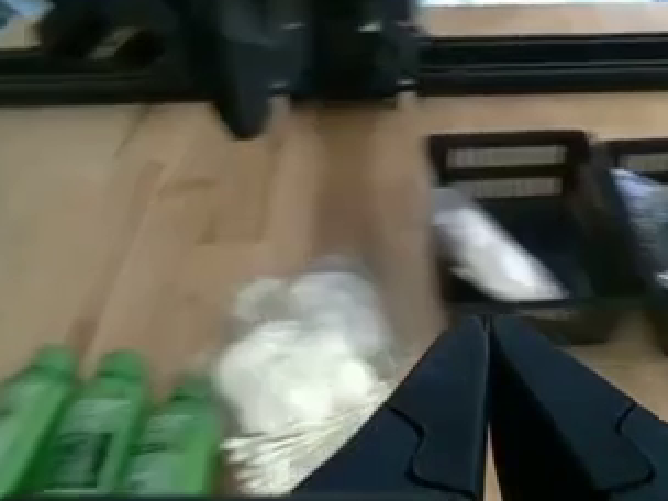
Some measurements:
What distance is there between the white packet at x=493, y=251 and the point at x=119, y=225? Tell me briefly.
Roughly 27.0 centimeters.
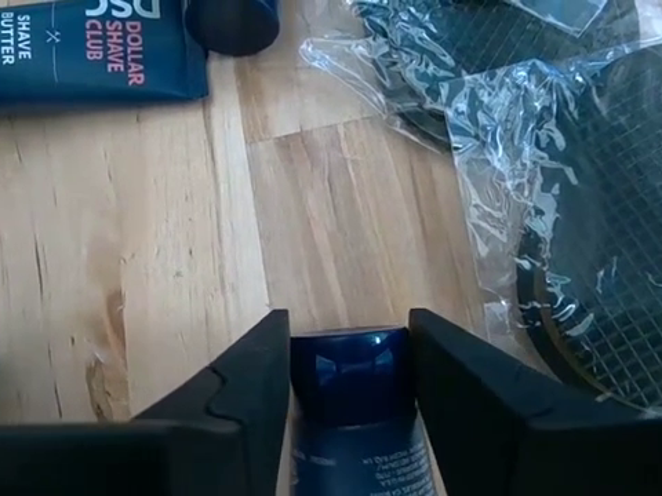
What distance is there between the point at x=91, y=248 and the point at x=548, y=104? Tell me briefly.
Roughly 13.5 centimeters.
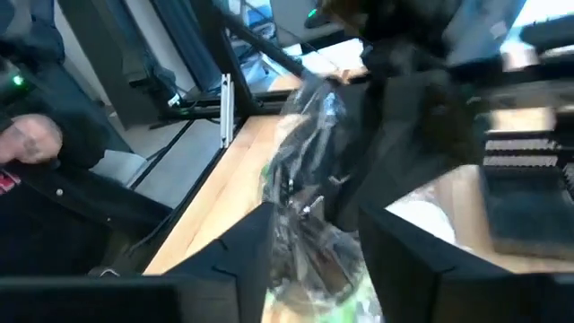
What distance is there between the packet at x=310, y=178 and the point at x=195, y=117? Tell me briefly.
Roughly 65.5 centimeters.
